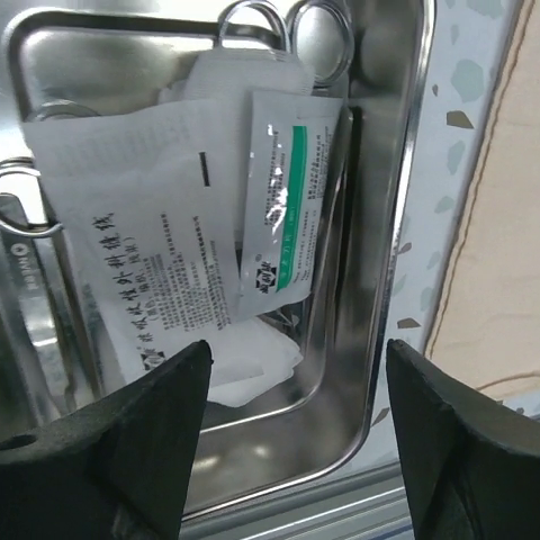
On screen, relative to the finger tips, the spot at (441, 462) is lower.
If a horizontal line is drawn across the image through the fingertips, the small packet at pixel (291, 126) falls above it.
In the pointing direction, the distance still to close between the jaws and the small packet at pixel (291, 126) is 6.7 centimeters.
